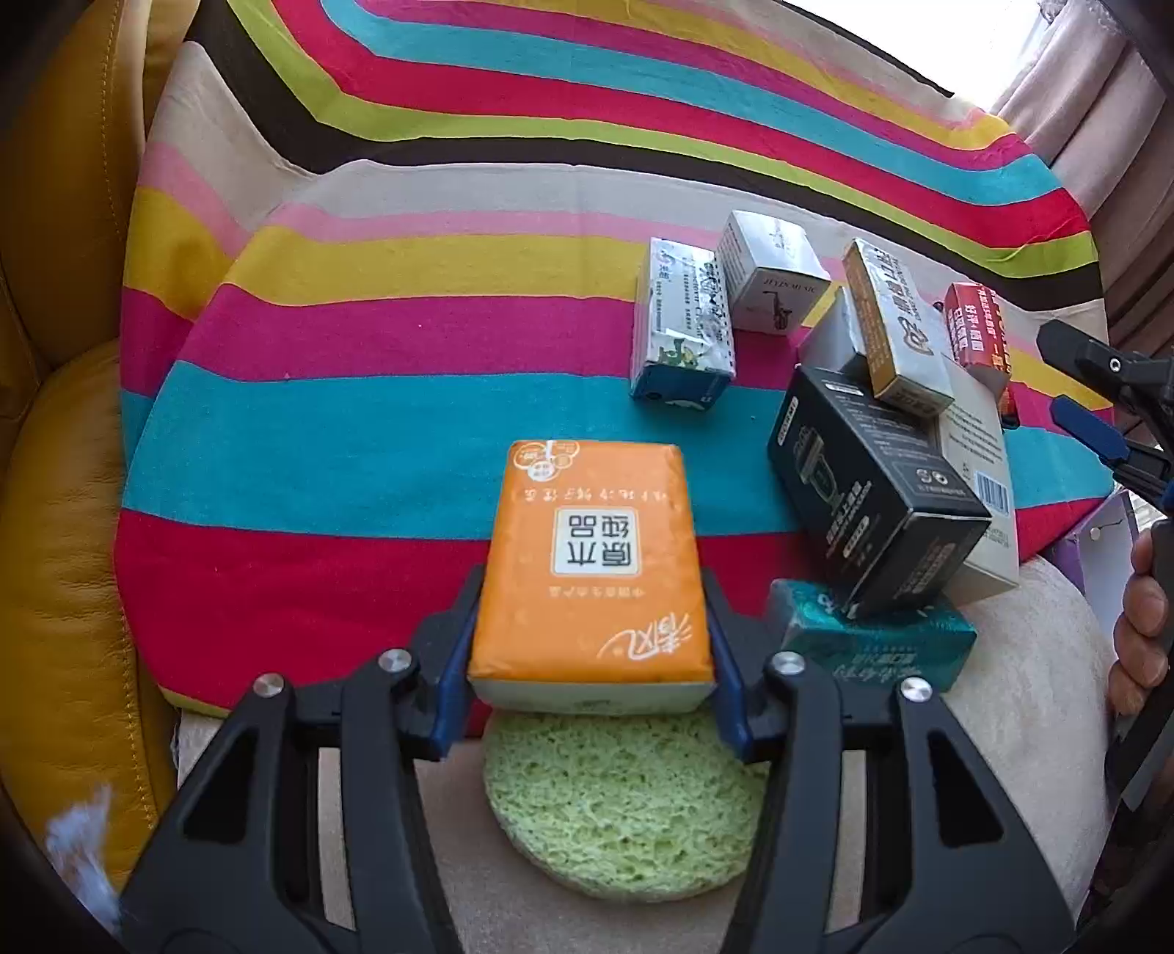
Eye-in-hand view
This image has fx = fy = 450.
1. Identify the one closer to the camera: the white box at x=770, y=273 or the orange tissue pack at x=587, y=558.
Closer: the orange tissue pack
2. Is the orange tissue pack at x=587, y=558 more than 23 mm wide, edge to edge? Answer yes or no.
Yes.
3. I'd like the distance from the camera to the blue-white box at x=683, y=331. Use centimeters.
It's 16.0 cm away.
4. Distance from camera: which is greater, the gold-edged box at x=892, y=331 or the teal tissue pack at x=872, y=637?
the gold-edged box
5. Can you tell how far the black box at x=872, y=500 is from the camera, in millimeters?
The black box at x=872, y=500 sits about 102 mm away.
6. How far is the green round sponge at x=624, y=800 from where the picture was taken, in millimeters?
It's about 75 mm away.
